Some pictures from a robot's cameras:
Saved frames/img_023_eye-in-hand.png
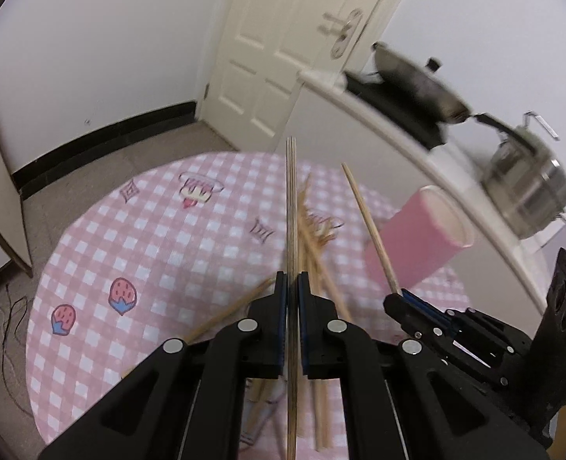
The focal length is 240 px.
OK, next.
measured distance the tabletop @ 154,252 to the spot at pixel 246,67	1.288 m
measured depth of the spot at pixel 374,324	0.230 m
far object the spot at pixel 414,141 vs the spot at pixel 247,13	the spot at pixel 247,13
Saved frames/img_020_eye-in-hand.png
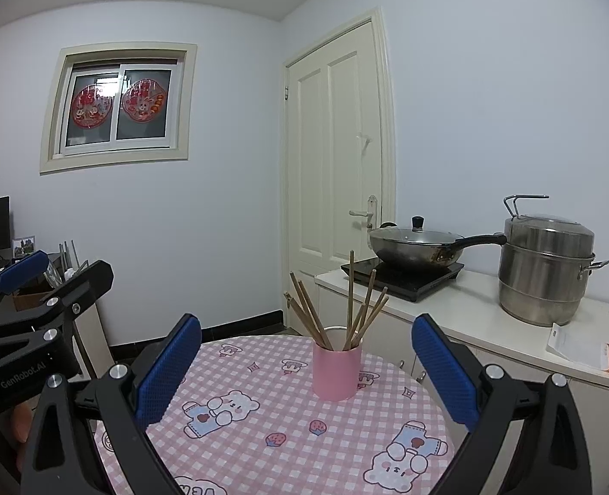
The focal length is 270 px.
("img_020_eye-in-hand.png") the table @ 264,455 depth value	0.279 m
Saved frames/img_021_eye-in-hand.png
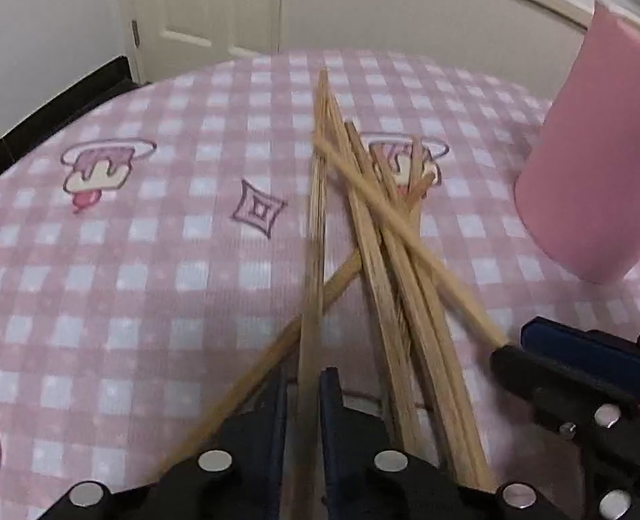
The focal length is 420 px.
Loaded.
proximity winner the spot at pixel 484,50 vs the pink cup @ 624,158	the pink cup @ 624,158
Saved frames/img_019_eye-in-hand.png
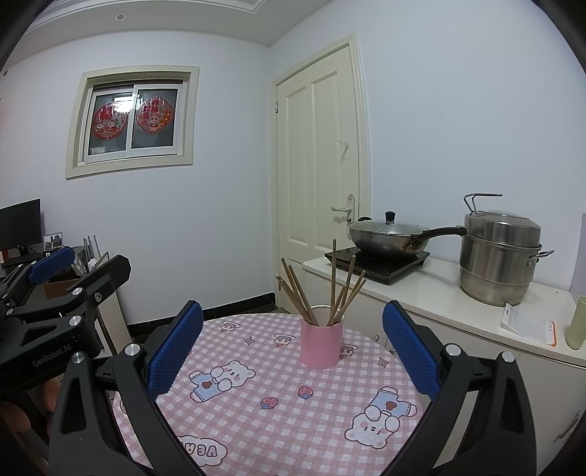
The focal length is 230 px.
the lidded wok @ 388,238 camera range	0.670 m
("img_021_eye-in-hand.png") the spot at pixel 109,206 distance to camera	0.172 m
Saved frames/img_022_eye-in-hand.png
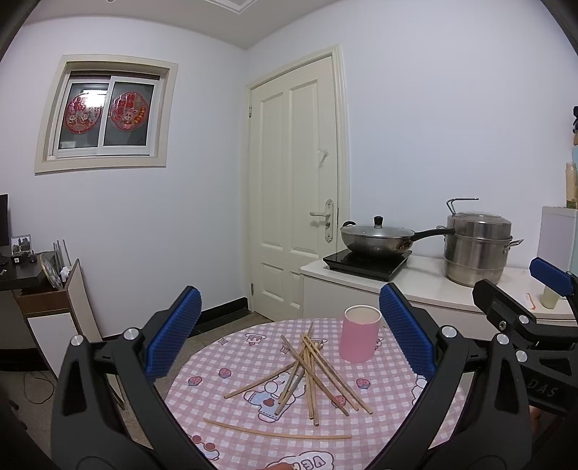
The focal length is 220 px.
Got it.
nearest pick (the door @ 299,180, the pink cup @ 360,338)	the pink cup
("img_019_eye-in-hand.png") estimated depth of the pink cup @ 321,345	0.378 m
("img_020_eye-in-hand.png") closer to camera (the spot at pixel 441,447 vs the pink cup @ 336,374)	the spot at pixel 441,447
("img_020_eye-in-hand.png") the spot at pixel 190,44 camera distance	1.310 m
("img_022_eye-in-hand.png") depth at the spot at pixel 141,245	1.298 m
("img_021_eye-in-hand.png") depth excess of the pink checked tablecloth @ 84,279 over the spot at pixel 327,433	0.059 m
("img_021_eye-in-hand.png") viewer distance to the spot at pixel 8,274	0.146 m
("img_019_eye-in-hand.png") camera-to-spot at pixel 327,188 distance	1.375 m
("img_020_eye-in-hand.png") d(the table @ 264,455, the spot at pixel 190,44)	2.105 m
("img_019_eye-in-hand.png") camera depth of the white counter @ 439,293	0.537 m
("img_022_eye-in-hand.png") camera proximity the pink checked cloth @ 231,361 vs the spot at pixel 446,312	the pink checked cloth @ 231,361
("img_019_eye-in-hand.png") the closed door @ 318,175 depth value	1.431 m
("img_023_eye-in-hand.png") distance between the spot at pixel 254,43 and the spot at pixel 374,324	1.340 m
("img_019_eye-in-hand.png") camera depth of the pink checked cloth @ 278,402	0.307 m
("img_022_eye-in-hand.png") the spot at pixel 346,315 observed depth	0.444 m
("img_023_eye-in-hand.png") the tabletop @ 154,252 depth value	0.200 m
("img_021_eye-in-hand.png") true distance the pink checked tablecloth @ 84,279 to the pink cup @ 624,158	0.218 m
